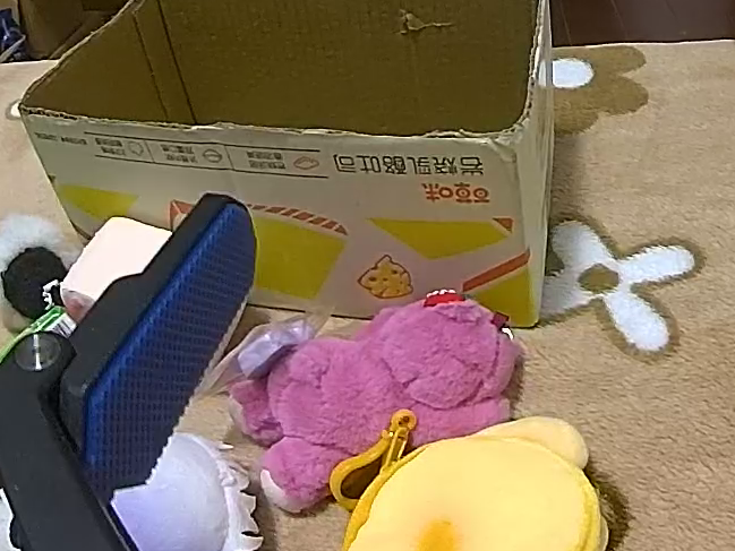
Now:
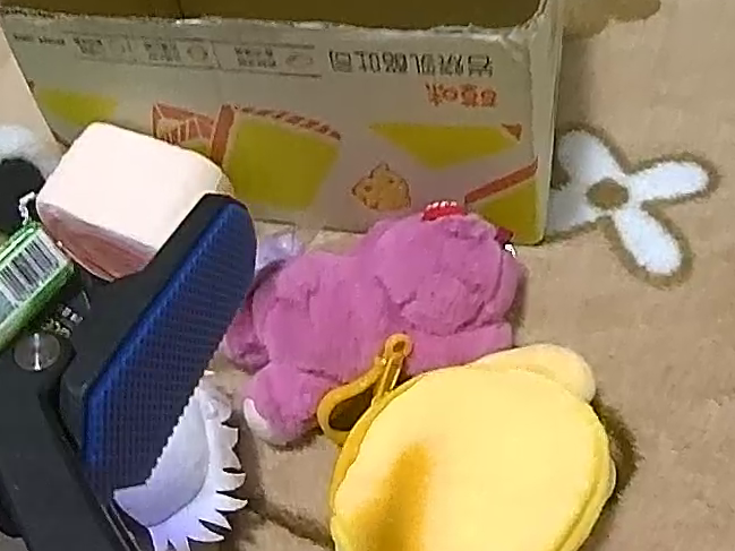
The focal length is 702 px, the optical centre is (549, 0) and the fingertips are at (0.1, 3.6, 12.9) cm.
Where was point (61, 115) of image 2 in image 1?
[82, 209]
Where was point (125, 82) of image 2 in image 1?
[143, 180]
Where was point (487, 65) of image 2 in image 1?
[478, 166]
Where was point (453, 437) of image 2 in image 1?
[454, 499]
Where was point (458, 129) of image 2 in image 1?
[454, 224]
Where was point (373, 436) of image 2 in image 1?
[381, 500]
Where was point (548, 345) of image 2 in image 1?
[544, 418]
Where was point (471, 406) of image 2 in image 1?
[471, 472]
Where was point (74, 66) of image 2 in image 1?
[94, 164]
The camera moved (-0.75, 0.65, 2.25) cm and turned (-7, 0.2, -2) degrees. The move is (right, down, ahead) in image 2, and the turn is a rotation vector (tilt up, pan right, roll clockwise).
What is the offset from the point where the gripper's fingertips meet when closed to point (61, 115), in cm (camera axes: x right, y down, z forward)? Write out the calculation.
Match in image 1: (82, 209)
Lens distortion: too large to triangulate
Depth: about 26.7 cm
Right of the camera: about -22.9 cm
Down from the camera: about 5.4 cm
From the fingertips = (right, down, depth) - fingertips = (-22.9, 5.4, 26.7) - (0.1, 3.6, 12.9) = (-23.0, 1.8, 13.8) cm
Between the fingers? no
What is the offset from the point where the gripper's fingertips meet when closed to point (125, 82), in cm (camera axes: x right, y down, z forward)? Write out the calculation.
Match in image 1: (143, 180)
Lens distortion: too large to triangulate
Depth: about 24.9 cm
Right of the camera: about -17.5 cm
Down from the camera: about 3.4 cm
From the fingertips = (right, down, depth) - fingertips = (-17.5, 3.4, 24.9) - (0.1, 3.6, 12.9) = (-17.6, -0.2, 12.0) cm
Between the fingers? no
